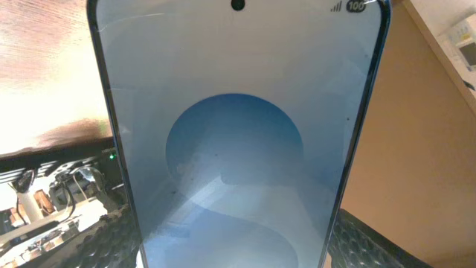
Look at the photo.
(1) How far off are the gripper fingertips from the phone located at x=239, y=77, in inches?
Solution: ~2 in
